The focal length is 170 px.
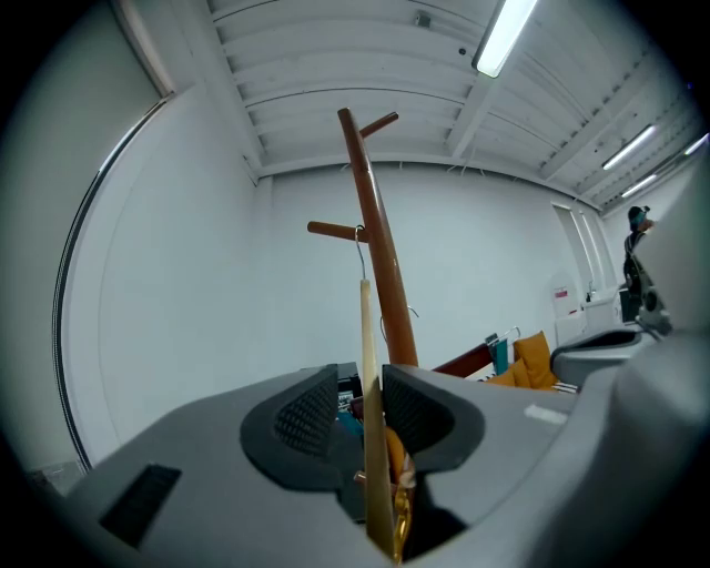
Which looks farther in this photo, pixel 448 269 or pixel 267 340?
pixel 448 269

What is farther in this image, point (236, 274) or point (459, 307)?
point (459, 307)

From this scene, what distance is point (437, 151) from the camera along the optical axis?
1.357 m

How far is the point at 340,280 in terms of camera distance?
122.9 cm

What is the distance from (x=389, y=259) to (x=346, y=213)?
1.295 metres

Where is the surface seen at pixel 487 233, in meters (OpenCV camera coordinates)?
(1.283, -0.494, 1.376)

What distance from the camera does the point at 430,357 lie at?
3.679ft

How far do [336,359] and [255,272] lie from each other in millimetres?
913

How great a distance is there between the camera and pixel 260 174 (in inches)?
51.40

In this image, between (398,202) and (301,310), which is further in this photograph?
(398,202)

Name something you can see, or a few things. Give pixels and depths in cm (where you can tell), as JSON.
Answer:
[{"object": "stand", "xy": [377, 256], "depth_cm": 19.2}, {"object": "pale wooden hanger", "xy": [365, 334]}]

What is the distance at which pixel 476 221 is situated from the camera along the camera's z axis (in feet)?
4.585

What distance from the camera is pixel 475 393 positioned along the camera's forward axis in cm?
5.8

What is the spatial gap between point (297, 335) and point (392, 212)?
1249mm

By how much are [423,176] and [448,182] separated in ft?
0.962

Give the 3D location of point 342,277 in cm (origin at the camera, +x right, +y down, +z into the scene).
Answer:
(-11.4, -4.1, 123.3)

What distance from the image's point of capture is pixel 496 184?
154.3cm

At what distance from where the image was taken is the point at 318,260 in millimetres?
1256
